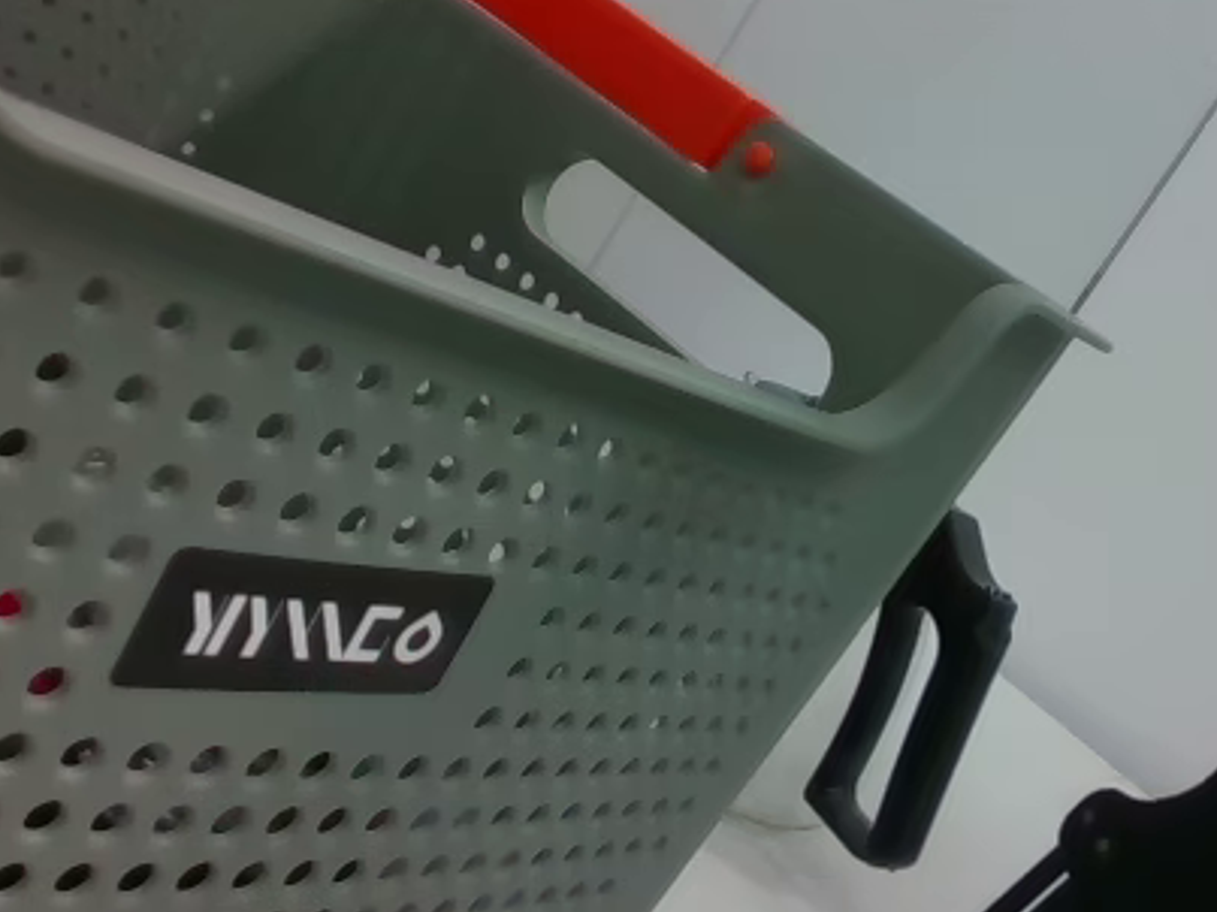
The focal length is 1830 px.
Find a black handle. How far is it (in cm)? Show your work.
Pixel: (949, 587)
Opposite edges: (849, 851), (980, 542)
Size in the image = √((980 − 849)² + (851 − 542)²) = 336 px
Real size ≈ 10.1 cm
Distance = focal length × real size ÷ size in the image = 1830 × 10.1 ÷ 336 = 55.0 cm
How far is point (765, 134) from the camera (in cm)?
46.2
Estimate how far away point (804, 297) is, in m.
0.443
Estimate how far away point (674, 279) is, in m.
0.698
